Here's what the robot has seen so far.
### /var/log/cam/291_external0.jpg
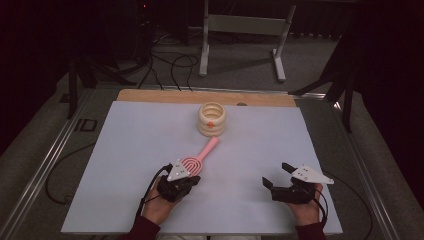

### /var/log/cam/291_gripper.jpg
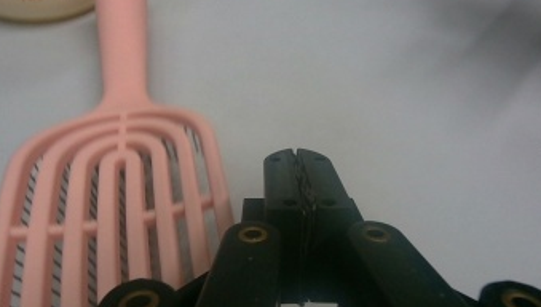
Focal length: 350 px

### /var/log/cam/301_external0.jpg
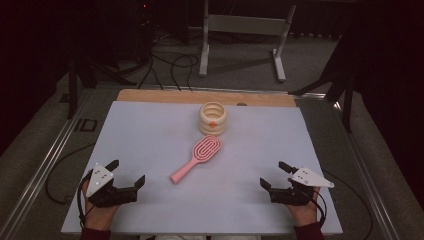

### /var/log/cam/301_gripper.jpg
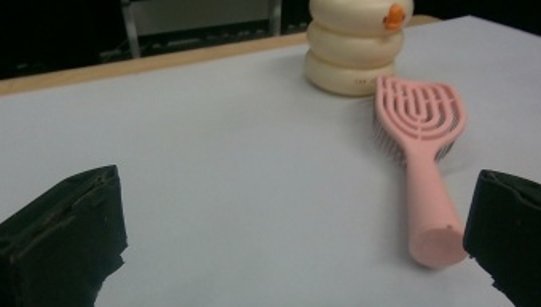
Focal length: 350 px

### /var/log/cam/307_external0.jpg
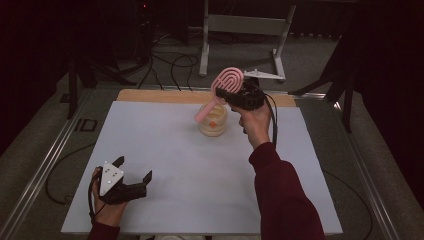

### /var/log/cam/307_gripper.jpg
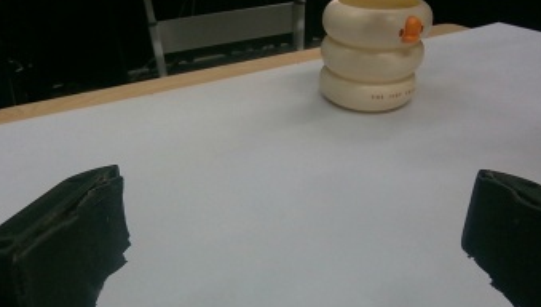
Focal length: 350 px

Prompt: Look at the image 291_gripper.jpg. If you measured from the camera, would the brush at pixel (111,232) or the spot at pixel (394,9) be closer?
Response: The brush at pixel (111,232)

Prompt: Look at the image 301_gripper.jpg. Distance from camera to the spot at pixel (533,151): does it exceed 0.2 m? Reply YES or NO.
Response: YES

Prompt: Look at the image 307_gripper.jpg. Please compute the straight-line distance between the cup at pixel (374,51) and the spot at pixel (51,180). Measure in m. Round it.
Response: 0.30 m

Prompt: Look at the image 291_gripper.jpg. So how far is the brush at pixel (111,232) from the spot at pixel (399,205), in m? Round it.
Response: 0.12 m

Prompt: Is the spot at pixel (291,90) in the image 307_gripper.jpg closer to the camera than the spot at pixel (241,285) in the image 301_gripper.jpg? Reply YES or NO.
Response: NO

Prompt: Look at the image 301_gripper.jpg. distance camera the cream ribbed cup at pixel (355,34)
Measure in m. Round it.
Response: 0.34 m

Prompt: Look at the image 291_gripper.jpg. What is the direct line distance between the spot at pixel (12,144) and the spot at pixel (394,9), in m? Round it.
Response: 0.26 m

